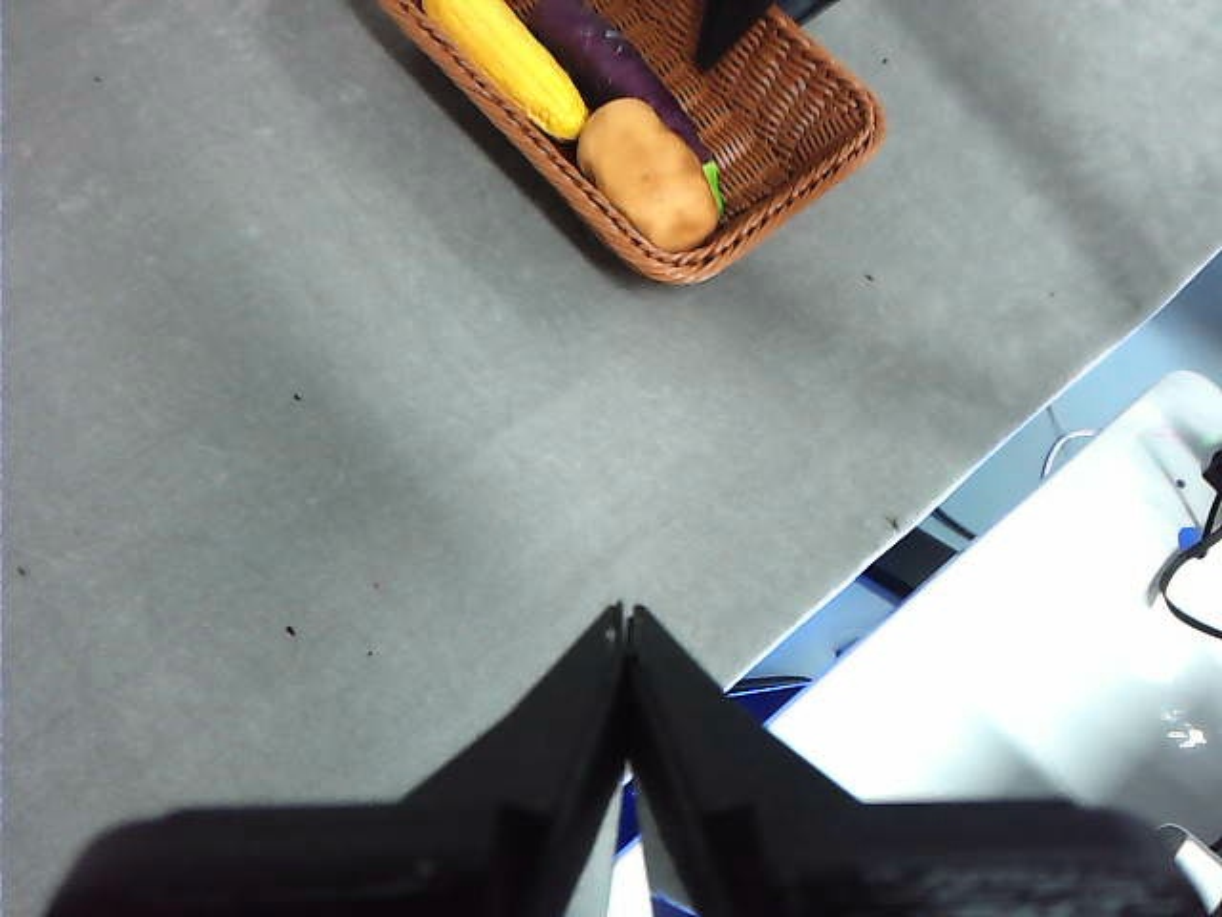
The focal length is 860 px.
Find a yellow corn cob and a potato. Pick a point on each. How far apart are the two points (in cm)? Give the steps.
Yellow corn cob: at (485, 29), depth ≈ 48.8 cm
Potato: at (631, 153), depth ≈ 47.5 cm
Offset across the image ≈ 11.0 cm
Depth offset = 48.8 - 47.5 = 1.3 cm
Straight-line distance = sqrt(offset across the image^2 + depth offset^2) = sqrt(11.0^2 + 1.3^2) = 11.1 cm
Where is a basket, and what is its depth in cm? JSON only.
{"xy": [787, 123], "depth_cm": 53.8}
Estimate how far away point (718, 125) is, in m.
0.556
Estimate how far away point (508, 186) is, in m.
0.524
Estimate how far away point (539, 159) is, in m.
0.464
